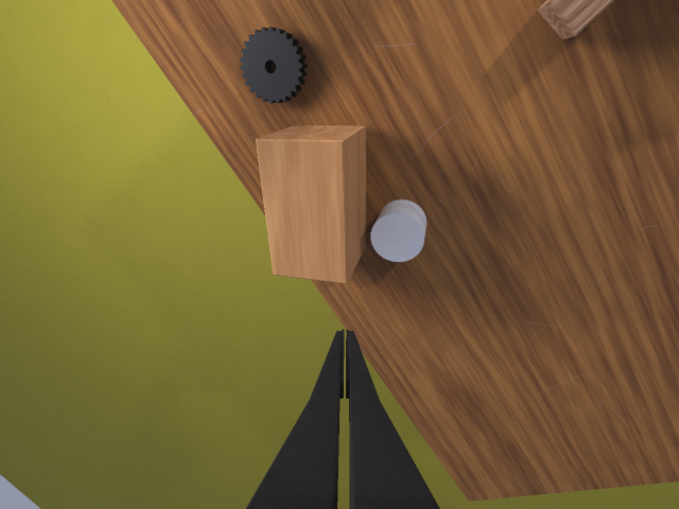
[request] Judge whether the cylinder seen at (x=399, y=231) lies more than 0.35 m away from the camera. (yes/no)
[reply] no
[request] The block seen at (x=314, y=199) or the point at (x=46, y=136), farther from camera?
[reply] the point at (x=46, y=136)
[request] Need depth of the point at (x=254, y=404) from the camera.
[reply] 1.703 m
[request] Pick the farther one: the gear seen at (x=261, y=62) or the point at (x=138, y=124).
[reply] the point at (x=138, y=124)
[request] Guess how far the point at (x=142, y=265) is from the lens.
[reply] 1.490 m
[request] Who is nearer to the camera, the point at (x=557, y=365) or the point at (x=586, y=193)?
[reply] the point at (x=586, y=193)
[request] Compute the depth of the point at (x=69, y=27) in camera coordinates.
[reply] 1.112 m
